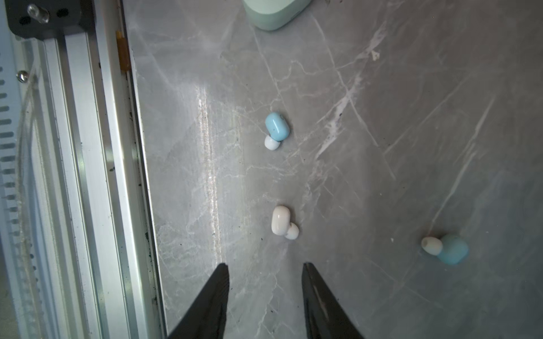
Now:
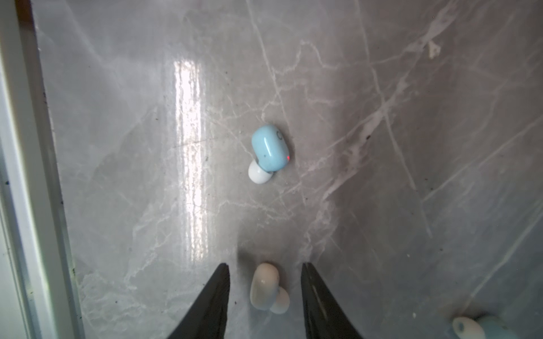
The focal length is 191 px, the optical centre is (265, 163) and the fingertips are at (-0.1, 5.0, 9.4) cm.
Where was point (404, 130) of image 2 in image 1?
[364, 107]
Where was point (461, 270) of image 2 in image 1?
[421, 202]
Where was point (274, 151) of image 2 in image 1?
[279, 126]
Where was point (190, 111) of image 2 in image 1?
[226, 110]
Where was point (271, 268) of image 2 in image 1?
[284, 209]
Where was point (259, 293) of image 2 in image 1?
[277, 225]
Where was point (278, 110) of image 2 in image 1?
[280, 104]
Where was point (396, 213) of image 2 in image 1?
[367, 164]
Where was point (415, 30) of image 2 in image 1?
[361, 45]
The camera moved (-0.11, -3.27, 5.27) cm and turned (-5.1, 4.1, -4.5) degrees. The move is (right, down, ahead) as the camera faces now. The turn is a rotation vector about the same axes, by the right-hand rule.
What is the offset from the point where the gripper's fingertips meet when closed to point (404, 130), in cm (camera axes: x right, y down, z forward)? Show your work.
Same point in image 1: (364, 107)
Lens distortion: small
Without the rotation = (364, 107) rotated by (5.1, -4.1, 4.5) degrees = (354, 98)
Parallax in x = 354 - 404 = -50 px
Pixels from centre = 354 - 265 = 89 px
Depth = (focal length · move right - pixels from centre · move ahead) / parallax = (191 · (-0.11) - 89 · 5.27) / (-50) = (-21.01 - 469.03) / (-50) = -490.04 / (-50) = 9.8 cm
Right of the camera = (x - centre x) · depth / focal length = (404 - 265) · 9.8 / 191 = 7.1 cm
Down from the camera = (y - centre y) · depth / focal length = (130 - 163) · 9.8 / 191 = -1.7 cm
Offset = (right, down, depth) - fingertips = (7.1, -1.7, 9.8) - (-0.1, 5.0, 9.4) = (7.2, -6.7, 0.4) cm
Would closing now pinch that exact spot? no
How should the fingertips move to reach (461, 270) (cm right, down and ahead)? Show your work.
Same point in image 1: (421, 202)
Lens distortion: small
Without the rotation = (421, 202) rotated by (5.1, -4.1, 4.5) degrees = (395, 194)
Parallax in y = 194 - 270 = -76 px
Pixels from centre = 194 - 163 = 31 px
Depth = (focal length · move down - pixels from centre · move ahead) / parallax = (191 · (-3.27) - 31 · 5.27) / (-76) = (-624.57 - 163.37) / (-76) = -787.94 / (-76) = 10.4 cm
Right of the camera ≈ 10.7 cm
Down from the camera ≈ 5.5 cm
Offset = (right, down, depth) - fingertips = (10.7, 5.5, 10.4) - (-0.1, 5.0, 9.4) = (10.8, 0.5, 1.0) cm
Would closing now pinch that exact spot? no
